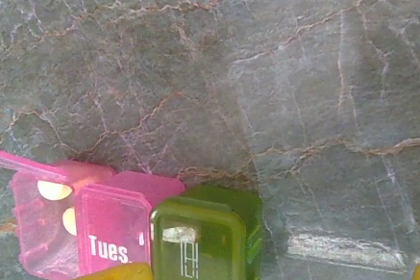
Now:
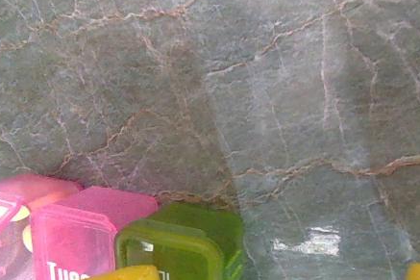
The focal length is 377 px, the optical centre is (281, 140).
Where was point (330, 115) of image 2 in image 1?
[344, 100]
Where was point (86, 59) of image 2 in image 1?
[124, 45]
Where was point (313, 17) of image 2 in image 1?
[333, 12]
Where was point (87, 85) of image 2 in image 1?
[124, 69]
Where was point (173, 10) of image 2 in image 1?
[206, 3]
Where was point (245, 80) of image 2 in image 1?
[269, 67]
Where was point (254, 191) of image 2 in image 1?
[273, 168]
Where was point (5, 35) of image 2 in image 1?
[50, 22]
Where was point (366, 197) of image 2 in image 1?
[375, 175]
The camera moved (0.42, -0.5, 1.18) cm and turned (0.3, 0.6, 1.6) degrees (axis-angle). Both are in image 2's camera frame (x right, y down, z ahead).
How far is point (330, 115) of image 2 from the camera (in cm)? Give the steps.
In image 1: (344, 100)
Lens distortion: small
Corrected for the turn = (344, 100) rotated by (-0.3, -0.6, -1.6) degrees = (339, 100)
Parallax in y = 100 - 115 = -15 px
Pixels from centre = 100 - 140 = -40 px
Depth = (focal length × move down - pixels from centre × move ahead) / parallax = (377 × (-0.5) - (-40) × 1.18) / (-15) = (-188.5 - (-47.2)) / (-15) = -141.3 / (-15) = 9.4 cm
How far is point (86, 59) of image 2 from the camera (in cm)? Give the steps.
In image 1: (124, 45)
Lens distortion: small
Corrected for the turn = (124, 45) rotated by (-0.3, -0.6, -1.6) degrees = (117, 51)
Parallax in x = 117 - 86 = 31 px
Pixels from centre = 117 - 281 = -164 px
Depth = (focal length × move right - pixels from centre × move ahead) / parallax = (377 × 0.42 - (-164) × 1.18) / 31 = (158.34 - (-193.52)) / 31 = 351.86 / 31 = 11.4 cm
